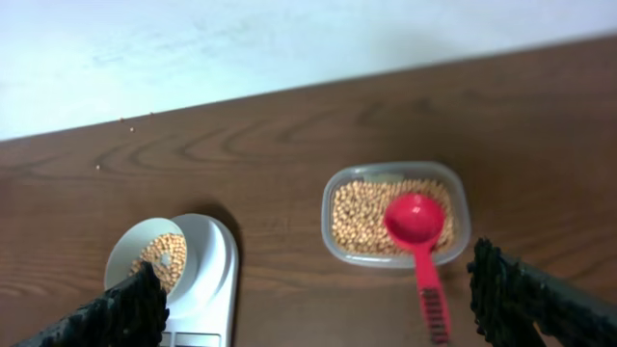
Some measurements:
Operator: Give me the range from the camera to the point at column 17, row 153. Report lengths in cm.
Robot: Around 70.8 cm.
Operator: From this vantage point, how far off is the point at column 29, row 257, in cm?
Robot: Around 56.0 cm.
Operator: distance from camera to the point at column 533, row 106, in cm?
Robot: Around 44.3 cm.
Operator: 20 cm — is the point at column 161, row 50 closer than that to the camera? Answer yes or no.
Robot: No.
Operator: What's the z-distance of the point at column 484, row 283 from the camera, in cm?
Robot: Around 8.1 cm.
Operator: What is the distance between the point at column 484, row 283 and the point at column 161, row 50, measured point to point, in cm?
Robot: Around 55.1 cm.
